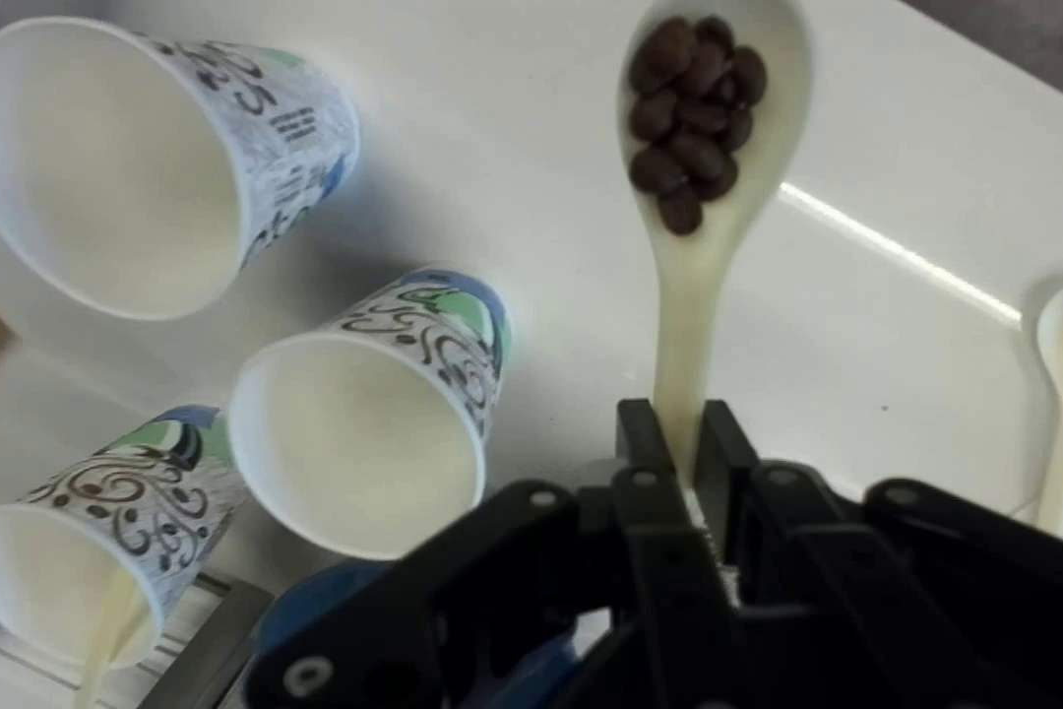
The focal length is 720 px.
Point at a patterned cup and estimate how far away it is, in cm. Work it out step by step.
Position in the image: (133, 513)
Edge pixels: (75, 465), (163, 625)
Size in the image = √((163 - 75)² + (625 - 465)²) = 183 px
Physical size ≈ 7.8 cm
Distance from the camera = focal length × physical size / size in the image = 720 × 7.8 / 183 = 30.7 cm
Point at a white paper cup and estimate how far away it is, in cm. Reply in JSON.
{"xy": [159, 149], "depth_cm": 22.3}
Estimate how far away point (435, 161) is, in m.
0.307
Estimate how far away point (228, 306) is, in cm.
35.9
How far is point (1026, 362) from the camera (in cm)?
30.0
